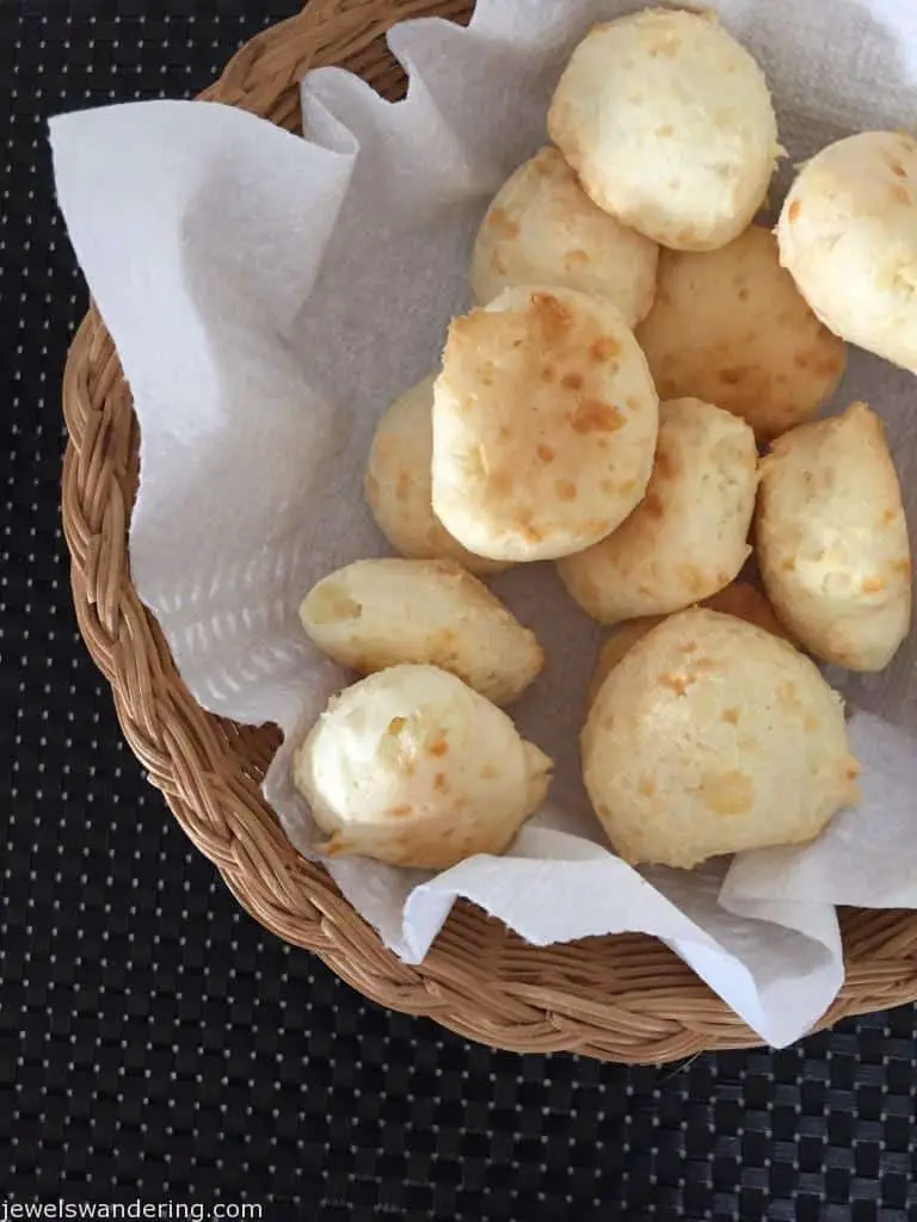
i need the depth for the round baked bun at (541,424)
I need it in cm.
37.0 cm
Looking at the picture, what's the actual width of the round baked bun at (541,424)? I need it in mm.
42 mm
